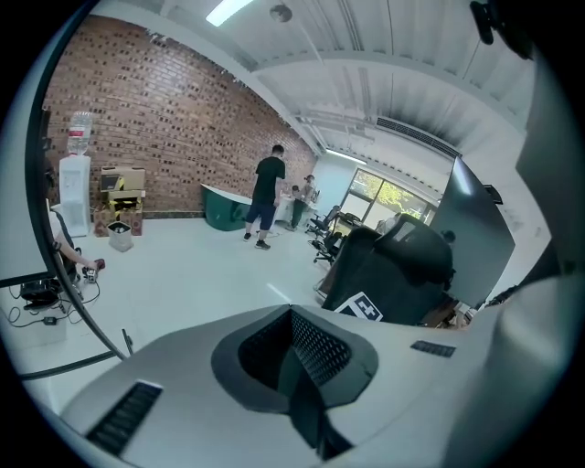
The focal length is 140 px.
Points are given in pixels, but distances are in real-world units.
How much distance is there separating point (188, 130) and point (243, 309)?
2439 millimetres

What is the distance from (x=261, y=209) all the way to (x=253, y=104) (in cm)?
201.7

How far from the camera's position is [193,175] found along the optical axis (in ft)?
5.929

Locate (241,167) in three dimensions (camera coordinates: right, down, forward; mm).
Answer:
(-1021, -1251, 2494)

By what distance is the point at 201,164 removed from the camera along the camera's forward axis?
184.4 centimetres

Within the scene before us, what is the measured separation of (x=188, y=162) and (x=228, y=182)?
2.703ft

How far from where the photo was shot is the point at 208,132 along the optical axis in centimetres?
167.7

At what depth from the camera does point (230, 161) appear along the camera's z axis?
7.341ft

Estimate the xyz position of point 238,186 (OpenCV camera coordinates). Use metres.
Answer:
(-1.131, -0.902, 2.640)

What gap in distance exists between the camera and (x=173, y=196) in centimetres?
168.5

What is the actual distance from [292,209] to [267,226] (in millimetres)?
1868

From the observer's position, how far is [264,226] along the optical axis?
232.0 cm

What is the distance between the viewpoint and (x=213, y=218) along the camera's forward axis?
7.242ft

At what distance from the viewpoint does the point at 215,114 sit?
158.8 cm

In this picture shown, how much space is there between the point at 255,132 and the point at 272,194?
4.830 ft

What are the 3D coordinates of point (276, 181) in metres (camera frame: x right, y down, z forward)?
(-0.256, -0.747, 2.001)

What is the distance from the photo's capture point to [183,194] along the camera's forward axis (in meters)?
1.802
